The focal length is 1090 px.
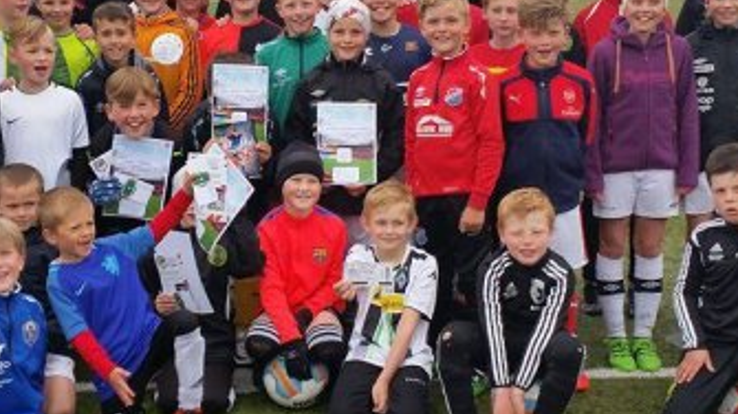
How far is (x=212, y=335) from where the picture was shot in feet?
17.3

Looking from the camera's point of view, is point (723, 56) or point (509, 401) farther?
point (723, 56)

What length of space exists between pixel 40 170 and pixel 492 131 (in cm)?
221

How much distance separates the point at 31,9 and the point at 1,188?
5.38 ft

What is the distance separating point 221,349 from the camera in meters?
5.22

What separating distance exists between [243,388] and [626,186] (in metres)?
2.21

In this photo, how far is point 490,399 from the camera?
206 inches

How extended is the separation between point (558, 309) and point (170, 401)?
179cm

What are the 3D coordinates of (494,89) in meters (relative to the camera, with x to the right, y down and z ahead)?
(0.60, -0.57, 5.27)

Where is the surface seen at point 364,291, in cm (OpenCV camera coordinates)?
(-2, 39, 505)

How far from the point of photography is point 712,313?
195 inches

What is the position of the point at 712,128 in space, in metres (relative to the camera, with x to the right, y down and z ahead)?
(1.79, -0.41, 5.77)

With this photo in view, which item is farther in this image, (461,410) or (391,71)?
(391,71)

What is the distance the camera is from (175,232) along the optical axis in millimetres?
5196

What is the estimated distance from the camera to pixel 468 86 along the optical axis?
5276mm

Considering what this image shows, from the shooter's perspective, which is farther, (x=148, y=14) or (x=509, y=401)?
(x=148, y=14)

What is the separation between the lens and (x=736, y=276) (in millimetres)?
4915

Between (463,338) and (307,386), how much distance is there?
0.80 metres

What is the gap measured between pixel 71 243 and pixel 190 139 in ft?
3.90

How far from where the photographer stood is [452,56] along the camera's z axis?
5.35 metres

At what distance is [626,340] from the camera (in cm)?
577
